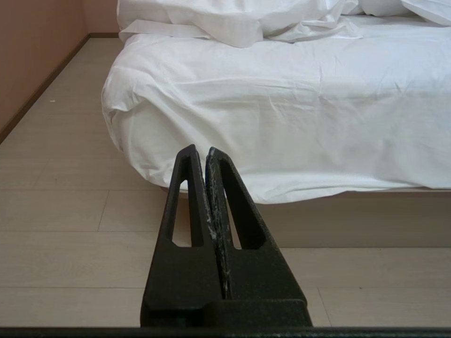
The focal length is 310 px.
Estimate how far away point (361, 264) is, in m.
0.87
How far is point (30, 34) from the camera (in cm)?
166.8
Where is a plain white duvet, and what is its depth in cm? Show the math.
Location: (337, 115)
Edge pixels: (290, 43), (302, 199)
Size in pixels = √((302 − 290)² + (199 − 43)²) = 156 px
Actual size ≈ 32.5 cm
Depth = focal length × actual size / size in pixels = 310 × 32.5 / 156 = 64.6 cm
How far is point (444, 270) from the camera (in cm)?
85.3
